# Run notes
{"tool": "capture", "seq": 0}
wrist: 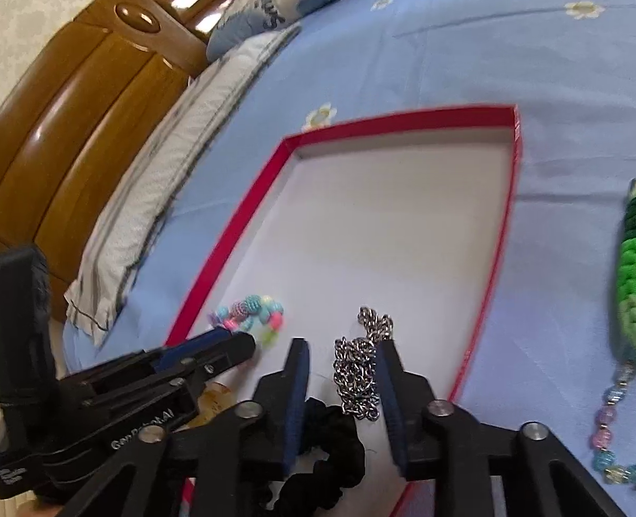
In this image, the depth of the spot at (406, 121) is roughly 8.3 in.
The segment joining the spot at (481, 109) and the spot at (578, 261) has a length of 4.3 in.
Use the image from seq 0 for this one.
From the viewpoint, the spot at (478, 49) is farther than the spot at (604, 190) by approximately 4.3 in.
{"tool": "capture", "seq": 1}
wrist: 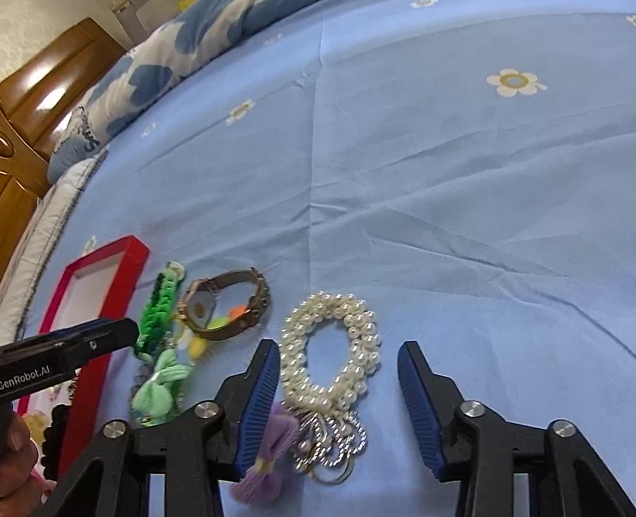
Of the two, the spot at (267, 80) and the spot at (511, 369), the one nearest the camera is the spot at (511, 369).
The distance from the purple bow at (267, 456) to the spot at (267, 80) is 18.1 in.
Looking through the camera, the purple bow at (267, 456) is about 4.7 in away.
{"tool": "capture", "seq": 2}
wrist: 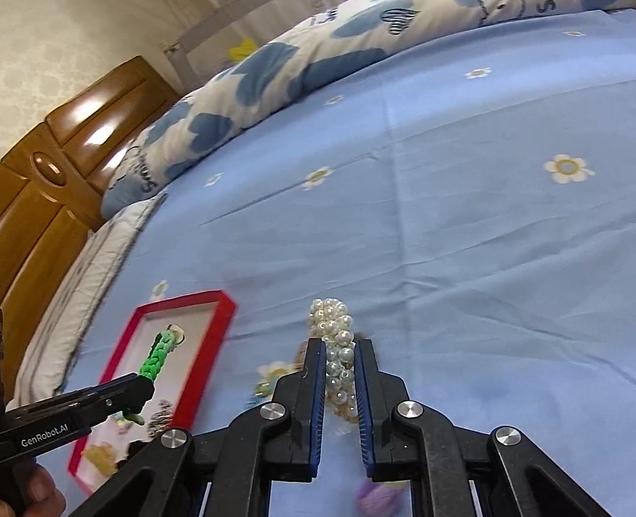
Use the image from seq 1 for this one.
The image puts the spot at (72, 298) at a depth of 14.5 in.
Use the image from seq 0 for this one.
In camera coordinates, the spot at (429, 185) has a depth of 7.5 in.
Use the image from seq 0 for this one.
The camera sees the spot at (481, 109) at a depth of 6.5 in.
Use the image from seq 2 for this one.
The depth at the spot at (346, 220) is 14.1 in.
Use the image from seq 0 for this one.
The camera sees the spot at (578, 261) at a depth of 4.5 in.
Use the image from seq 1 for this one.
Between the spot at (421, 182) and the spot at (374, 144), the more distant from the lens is the spot at (374, 144).
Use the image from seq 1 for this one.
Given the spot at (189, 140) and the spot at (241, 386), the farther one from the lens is the spot at (189, 140).
